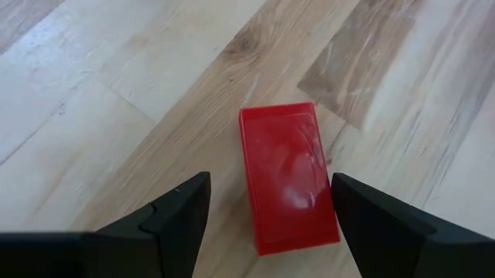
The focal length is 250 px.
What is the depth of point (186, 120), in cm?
12.6
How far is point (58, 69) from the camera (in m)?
0.129
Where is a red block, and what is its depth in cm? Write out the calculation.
Pixel: (288, 177)
Opposite edges: (275, 106), (299, 249)
Apparent size = √((299 - 275)² + (249 - 106)²) = 145 px
Actual size ≈ 6.2 cm
Distance = focal length × actual size / apparent size = 250 × 6.2 / 145 = 10.7 cm
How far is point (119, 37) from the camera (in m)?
0.135
